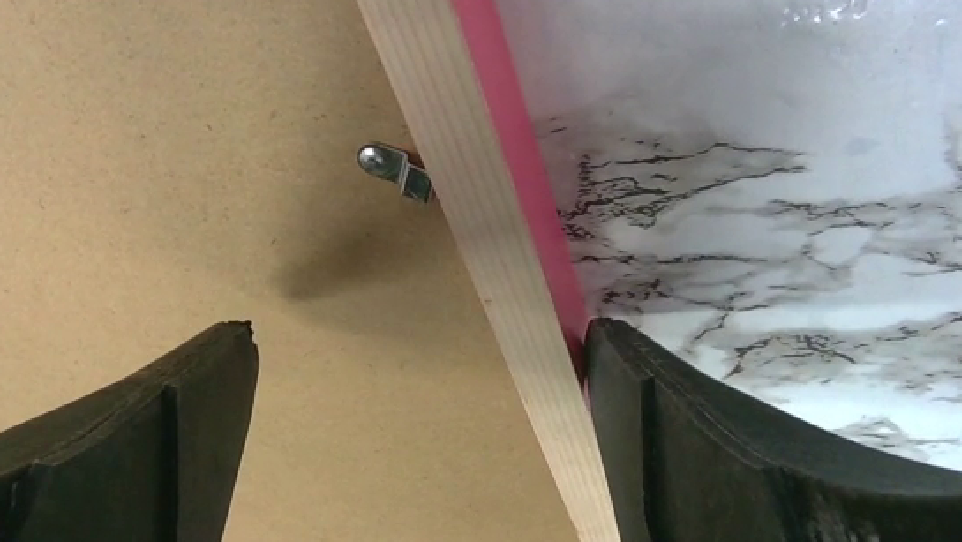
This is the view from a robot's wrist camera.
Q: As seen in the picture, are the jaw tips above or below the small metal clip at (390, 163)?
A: The jaw tips appear below the small metal clip at (390, 163) in the picture.
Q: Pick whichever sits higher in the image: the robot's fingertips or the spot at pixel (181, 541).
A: In the image, the robot's fingertips appear higher than the spot at pixel (181, 541).
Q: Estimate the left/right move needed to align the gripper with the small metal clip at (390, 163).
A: Looks like 5 mm to the left.
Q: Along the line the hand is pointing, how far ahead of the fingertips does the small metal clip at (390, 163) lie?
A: That'd be 18 mm.
